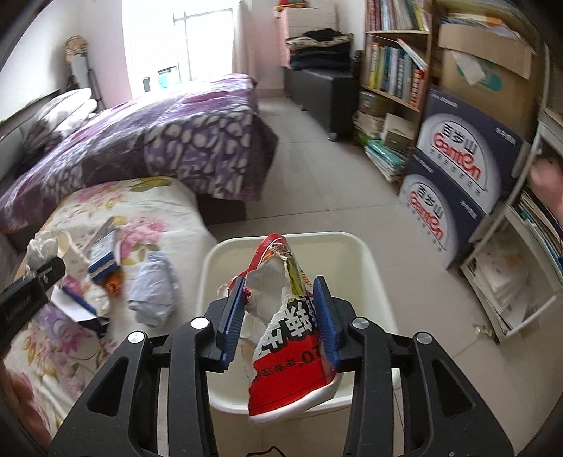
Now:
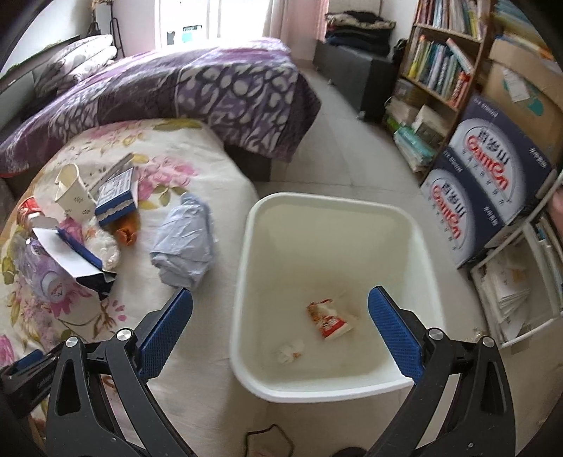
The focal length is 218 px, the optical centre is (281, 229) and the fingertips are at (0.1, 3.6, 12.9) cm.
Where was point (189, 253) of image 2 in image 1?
[154, 299]
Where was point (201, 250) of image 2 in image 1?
[163, 296]
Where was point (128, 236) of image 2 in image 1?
[114, 288]
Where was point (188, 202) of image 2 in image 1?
[152, 259]
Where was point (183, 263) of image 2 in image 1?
[151, 306]
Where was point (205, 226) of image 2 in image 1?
[167, 277]
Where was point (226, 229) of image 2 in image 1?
[187, 276]
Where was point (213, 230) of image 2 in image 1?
[175, 279]
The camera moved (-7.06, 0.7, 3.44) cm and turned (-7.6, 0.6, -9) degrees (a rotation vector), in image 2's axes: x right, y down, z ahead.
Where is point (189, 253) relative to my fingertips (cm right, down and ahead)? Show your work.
Same point in image 1: (154, 299)
Lens distortion: too large to triangulate
Depth by eye ≈ 16.4 cm
Right of the camera ≈ -7.5 cm
Down from the camera ≈ 2.0 cm
Offset = (right, down, depth) − fingertips = (-7.5, 2.0, 16.4) − (0.1, 3.6, 12.9) = (-7.6, -1.6, 3.5) cm
Between the fingers? no
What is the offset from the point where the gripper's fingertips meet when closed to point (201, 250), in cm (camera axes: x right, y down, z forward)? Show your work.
Same point in image 1: (163, 296)
Lens distortion: too large to triangulate
Depth by eye ≈ 17.4 cm
Right of the camera ≈ -6.8 cm
Down from the camera ≈ 1.7 cm
Offset = (right, down, depth) − fingertips = (-6.8, 1.7, 17.4) − (0.1, 3.6, 12.9) = (-6.9, -1.9, 4.5) cm
Between the fingers? no
